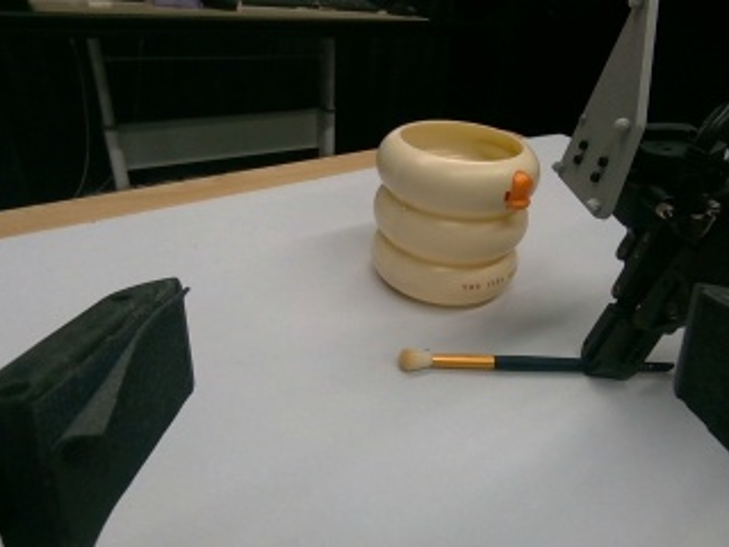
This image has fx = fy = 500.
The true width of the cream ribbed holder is 9.6 cm.
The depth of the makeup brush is 27.4 cm.
